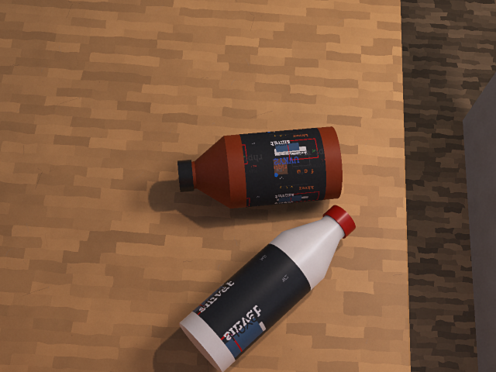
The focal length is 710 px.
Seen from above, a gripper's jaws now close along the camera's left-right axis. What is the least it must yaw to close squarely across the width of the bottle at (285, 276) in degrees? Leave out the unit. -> 42
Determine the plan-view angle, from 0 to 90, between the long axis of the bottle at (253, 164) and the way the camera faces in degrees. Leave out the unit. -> 79
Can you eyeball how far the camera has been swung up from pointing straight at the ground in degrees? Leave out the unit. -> 22
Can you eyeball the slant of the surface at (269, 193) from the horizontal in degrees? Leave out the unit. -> 65
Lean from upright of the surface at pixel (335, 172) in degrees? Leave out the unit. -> 52
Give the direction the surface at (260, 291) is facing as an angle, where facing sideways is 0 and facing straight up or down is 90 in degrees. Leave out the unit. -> 85
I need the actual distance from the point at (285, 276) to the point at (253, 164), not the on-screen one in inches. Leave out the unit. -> 4
